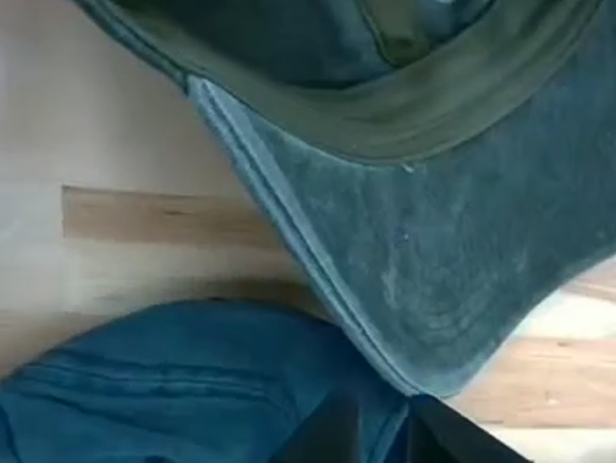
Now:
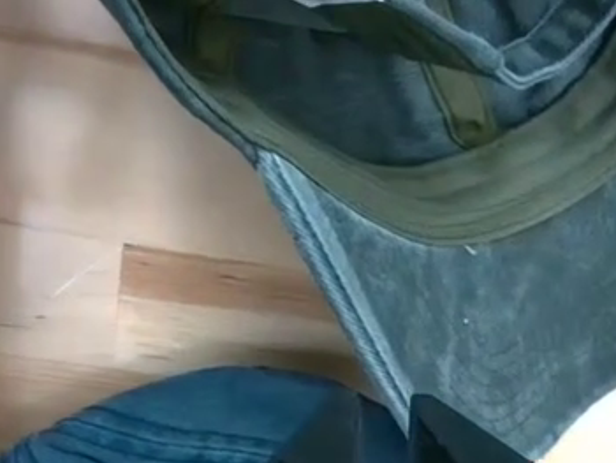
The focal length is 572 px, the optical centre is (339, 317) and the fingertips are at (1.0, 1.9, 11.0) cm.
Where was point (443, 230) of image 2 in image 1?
[379, 149]
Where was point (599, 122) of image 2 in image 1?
[525, 32]
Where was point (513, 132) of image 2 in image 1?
[441, 48]
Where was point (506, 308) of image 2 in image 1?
[444, 222]
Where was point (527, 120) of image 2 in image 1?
[455, 34]
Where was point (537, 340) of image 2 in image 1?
[476, 251]
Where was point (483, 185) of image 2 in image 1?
[415, 102]
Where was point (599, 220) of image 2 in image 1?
[529, 131]
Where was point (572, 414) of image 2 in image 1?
[514, 319]
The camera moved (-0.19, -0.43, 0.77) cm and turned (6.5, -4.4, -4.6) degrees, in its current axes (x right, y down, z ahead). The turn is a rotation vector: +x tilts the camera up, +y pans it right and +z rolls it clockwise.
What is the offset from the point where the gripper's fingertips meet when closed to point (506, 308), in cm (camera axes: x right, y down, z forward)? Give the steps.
Same point in image 1: (444, 222)
Lens distortion: small, but the shift is too small to rely on once the turn is undone
Depth by eye ≈ 19.3 cm
Right of the camera = (x - centre x) * depth / focal length = (506 - 339) * 19.3 / 572 = 5.6 cm
Down from the camera = (y - centre y) * depth / focal length = (308 - 317) * 19.3 / 572 = -0.3 cm
Offset = (right, down, depth) - fingertips = (5.6, -0.3, 19.3) - (1.0, 1.9, 11.0) = (4.6, -2.2, 8.3) cm
If I closed now, would that point be between the fingertips? no
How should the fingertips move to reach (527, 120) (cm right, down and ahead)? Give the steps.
Same point in image 1: (455, 34)
Lens distortion: small, but the shift is too small to rely on once the turn is undone
Depth by eye ≈ 19.1 cm
Right of the camera = (x - centre x) * depth / focal length = (527 - 339) * 19.1 / 572 = 6.3 cm
Down from the camera = (y - centre y) * depth / focal length = (120 - 317) * 19.1 / 572 = -6.6 cm
Offset = (right, down, depth) - fingertips = (6.3, -6.6, 19.1) - (1.0, 1.9, 11.0) = (5.3, -8.5, 8.1) cm
If I closed now, would that point be between the fingertips? no
